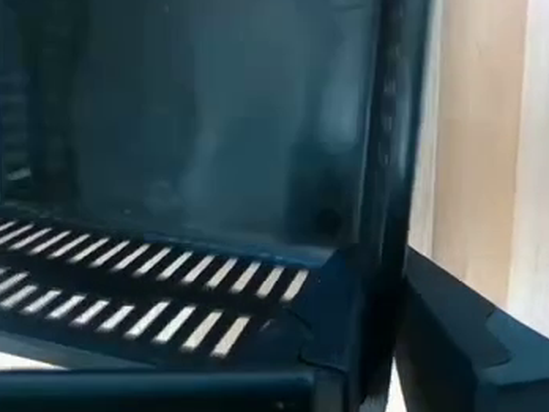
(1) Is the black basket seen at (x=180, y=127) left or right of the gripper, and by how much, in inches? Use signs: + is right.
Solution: -2.5
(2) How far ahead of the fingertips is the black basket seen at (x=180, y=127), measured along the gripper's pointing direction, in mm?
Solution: 88
